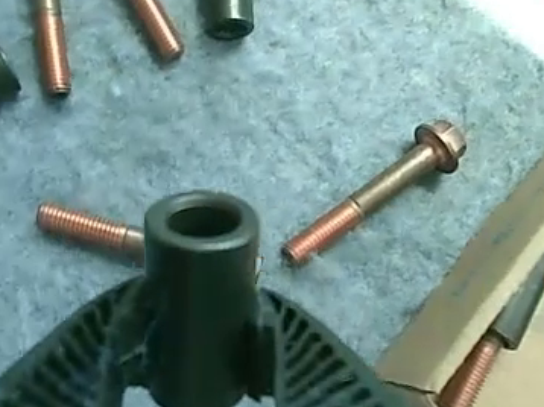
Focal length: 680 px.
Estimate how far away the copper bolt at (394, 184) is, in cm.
24.0
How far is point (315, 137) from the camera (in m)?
0.250
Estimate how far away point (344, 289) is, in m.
0.237
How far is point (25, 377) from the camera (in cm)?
9.7
